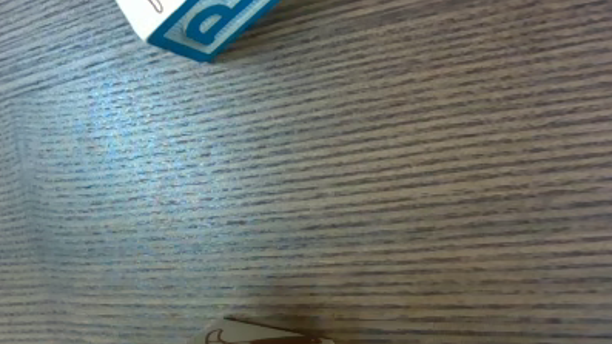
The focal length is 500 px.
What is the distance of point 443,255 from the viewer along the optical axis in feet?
0.375

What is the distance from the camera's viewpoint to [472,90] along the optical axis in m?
0.111

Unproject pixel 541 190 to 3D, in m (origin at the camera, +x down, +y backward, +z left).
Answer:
(0.004, -0.110, -0.047)

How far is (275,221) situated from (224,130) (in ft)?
0.085

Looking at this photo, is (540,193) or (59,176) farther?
(59,176)

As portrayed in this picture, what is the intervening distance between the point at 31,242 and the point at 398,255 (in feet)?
0.349

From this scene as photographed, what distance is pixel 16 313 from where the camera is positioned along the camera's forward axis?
0.471 feet

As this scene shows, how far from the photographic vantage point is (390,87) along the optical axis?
0.115 m

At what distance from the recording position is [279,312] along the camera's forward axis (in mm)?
124

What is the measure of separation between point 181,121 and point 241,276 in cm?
4.3

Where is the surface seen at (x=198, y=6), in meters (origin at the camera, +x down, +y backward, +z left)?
(-0.033, -0.098, 0.021)

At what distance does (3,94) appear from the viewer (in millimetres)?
140

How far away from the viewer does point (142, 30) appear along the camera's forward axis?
9.6 cm

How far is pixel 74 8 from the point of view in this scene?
0.133m

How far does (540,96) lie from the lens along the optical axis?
10.9 cm

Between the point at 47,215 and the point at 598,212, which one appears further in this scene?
the point at 47,215

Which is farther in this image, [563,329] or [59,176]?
[59,176]

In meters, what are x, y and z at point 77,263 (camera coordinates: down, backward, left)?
(0.027, -0.137, 0.067)
